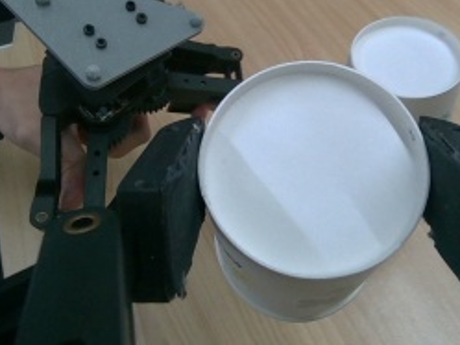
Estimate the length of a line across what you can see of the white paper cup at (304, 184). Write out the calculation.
Physical size ≈ 4.8 cm
Edges: (220, 106), (385, 259)
Size in the image = √((385 - 220)² + (259 - 106)²) = 225 px
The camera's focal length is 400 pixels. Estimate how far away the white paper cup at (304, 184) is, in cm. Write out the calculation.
Depth = focal length × physical size / size in the image = 400 × 4.8 / 225 = 8.5 cm
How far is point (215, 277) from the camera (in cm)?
30.8
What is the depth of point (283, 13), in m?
0.48
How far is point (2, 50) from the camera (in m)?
0.48
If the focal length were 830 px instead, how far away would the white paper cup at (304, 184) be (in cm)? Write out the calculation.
Depth = focal length × physical size / size in the image = 830 × 4.8 / 225 = 17.7 cm
